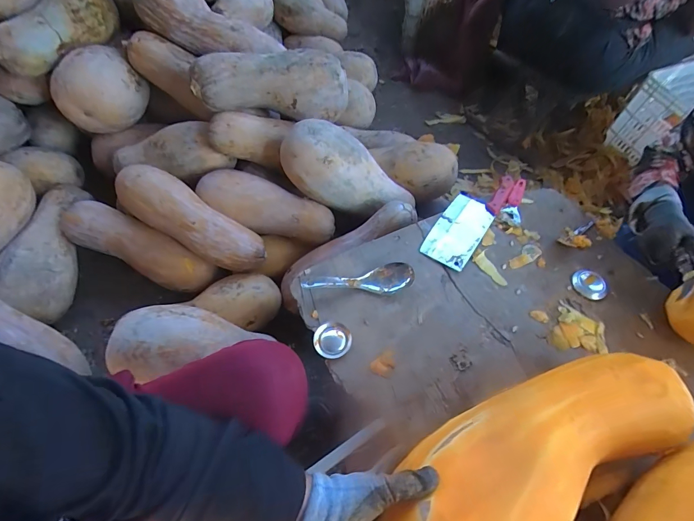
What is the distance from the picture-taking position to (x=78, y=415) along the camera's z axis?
0.276 metres

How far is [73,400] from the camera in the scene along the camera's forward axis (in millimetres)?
275

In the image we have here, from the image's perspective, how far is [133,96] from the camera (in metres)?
1.062

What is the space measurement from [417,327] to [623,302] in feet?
1.349

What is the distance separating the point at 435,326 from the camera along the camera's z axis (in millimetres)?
614

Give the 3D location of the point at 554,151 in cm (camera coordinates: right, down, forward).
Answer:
(84.0, -44.0, 145.9)

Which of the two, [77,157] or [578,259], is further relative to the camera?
[77,157]

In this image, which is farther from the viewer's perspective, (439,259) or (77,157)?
(77,157)

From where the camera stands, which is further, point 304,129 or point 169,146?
point 169,146

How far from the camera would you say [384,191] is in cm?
85.4

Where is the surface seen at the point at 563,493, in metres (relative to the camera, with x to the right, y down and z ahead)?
(0.224, 0.241, 0.373)

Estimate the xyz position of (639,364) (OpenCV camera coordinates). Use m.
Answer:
(0.399, 0.142, 0.491)

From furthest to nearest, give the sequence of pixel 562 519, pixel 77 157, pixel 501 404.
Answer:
pixel 77 157
pixel 501 404
pixel 562 519

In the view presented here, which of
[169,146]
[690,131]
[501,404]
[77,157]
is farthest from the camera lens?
[77,157]

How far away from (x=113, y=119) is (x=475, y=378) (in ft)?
3.774

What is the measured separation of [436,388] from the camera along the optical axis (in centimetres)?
56.3

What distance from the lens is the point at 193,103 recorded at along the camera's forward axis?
3.226ft

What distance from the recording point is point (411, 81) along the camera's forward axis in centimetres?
175.1

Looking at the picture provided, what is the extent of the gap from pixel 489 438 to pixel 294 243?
1.928 ft

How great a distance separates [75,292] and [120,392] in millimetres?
750

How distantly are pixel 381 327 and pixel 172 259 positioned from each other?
0.535 metres

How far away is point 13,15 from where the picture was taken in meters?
0.993

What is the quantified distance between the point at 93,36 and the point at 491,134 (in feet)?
4.867
